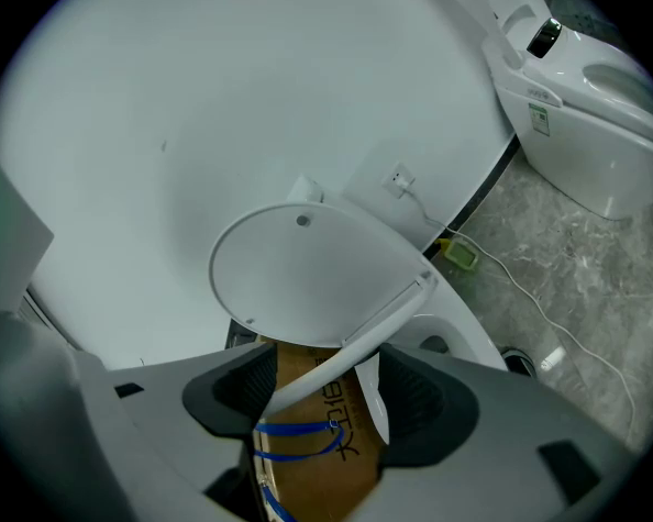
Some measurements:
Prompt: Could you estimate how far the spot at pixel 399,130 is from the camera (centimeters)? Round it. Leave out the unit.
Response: 37

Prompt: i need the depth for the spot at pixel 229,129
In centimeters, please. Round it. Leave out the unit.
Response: 28

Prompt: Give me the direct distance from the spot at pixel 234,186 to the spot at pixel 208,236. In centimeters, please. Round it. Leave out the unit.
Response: 18

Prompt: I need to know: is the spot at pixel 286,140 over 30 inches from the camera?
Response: Nope

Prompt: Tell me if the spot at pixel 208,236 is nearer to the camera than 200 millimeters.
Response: Nope

